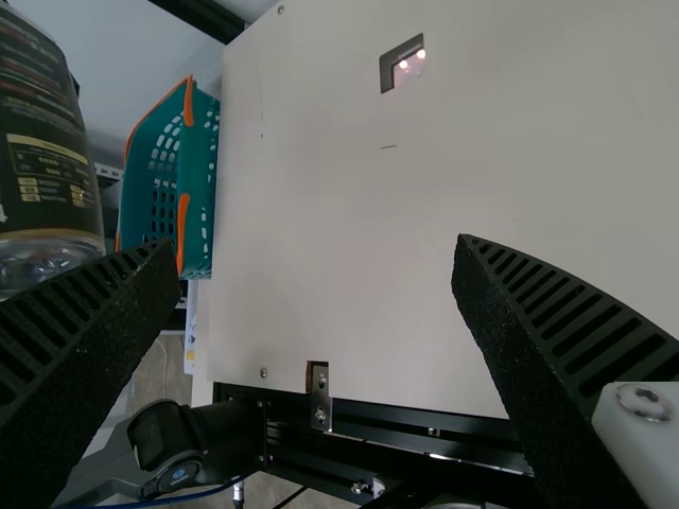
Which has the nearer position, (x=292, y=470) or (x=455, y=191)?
(x=455, y=191)

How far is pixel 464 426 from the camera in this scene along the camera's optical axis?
1.260ft

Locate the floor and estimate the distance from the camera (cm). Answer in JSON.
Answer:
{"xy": [160, 365], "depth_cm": 235.2}

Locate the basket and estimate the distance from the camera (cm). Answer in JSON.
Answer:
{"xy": [198, 179], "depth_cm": 70.9}

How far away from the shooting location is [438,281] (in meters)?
0.41

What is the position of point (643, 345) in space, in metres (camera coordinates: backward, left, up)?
(-0.069, -0.051, -0.015)

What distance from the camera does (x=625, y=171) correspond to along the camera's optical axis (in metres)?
0.32

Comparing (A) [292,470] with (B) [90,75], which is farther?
(B) [90,75]

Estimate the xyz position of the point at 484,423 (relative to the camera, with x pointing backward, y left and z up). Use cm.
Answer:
(-37.1, -12.9, -15.2)

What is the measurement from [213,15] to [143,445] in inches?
26.69

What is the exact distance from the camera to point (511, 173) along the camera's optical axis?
0.38 m

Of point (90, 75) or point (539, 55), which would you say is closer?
point (539, 55)

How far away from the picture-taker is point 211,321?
0.69m

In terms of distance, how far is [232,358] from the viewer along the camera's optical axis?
63.5 cm

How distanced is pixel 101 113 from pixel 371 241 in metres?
0.95

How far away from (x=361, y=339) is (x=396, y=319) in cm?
5.3

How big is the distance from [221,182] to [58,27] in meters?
0.44

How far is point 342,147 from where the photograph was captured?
0.53 m

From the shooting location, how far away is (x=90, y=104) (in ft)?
3.35
